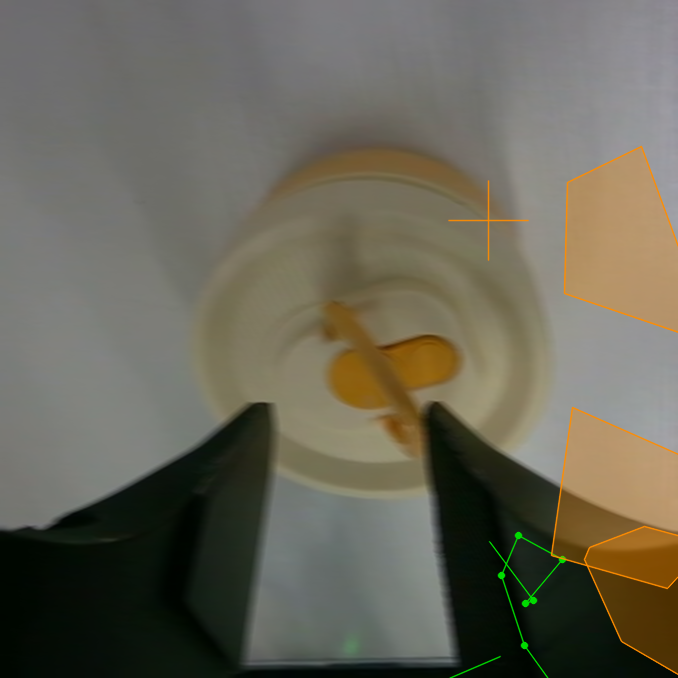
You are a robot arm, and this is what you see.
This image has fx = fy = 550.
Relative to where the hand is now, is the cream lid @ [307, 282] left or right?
left
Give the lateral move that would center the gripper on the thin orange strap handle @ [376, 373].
0.4in to the right
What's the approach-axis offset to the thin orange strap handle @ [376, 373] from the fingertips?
0.5in
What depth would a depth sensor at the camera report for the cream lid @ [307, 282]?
6.4in
